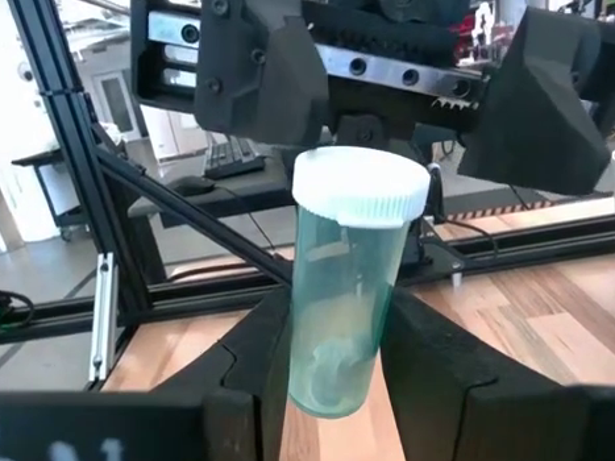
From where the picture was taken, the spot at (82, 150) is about 48 centimetres away.
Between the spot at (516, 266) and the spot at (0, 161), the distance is 421 centimetres.
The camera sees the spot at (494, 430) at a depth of 6 centimetres.
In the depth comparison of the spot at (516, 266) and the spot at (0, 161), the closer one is the spot at (516, 266).
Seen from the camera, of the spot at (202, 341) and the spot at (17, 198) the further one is the spot at (17, 198).
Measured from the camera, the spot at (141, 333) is 54 centimetres away.
